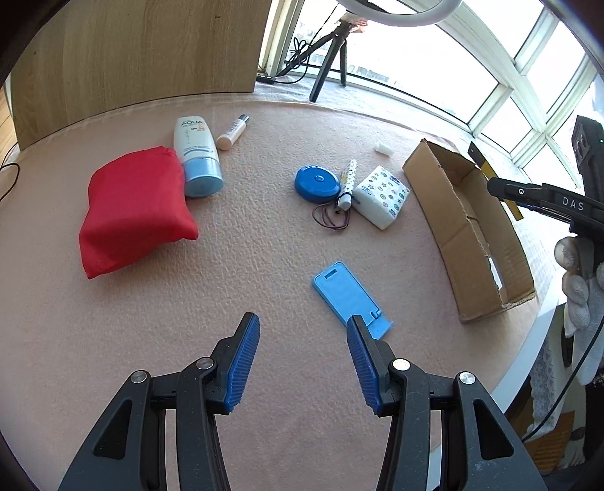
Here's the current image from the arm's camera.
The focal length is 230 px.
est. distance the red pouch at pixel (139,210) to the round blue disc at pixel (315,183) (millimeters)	175
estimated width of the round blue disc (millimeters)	50
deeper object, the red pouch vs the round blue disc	round blue disc
